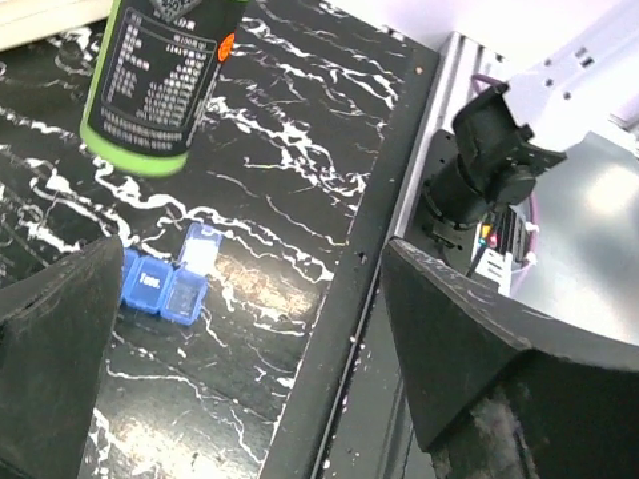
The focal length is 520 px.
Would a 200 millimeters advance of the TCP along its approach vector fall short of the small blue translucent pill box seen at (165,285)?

no

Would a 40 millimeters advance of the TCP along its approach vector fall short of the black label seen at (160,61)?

yes

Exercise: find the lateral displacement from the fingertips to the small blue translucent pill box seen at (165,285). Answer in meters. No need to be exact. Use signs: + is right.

-0.07

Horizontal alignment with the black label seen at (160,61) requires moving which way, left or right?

left

